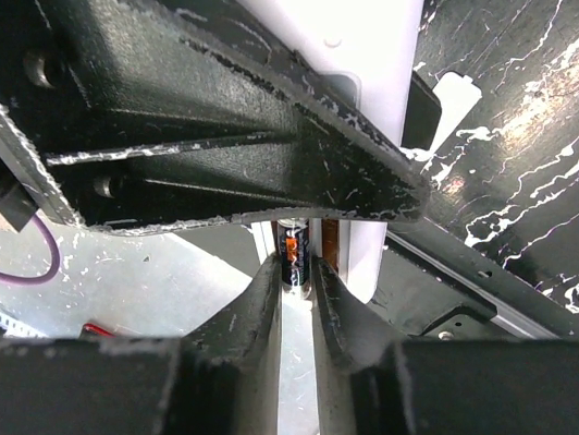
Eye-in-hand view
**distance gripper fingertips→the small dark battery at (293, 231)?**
From the fingertips, the distance to the small dark battery at (293, 231) comes to 2.6 cm.

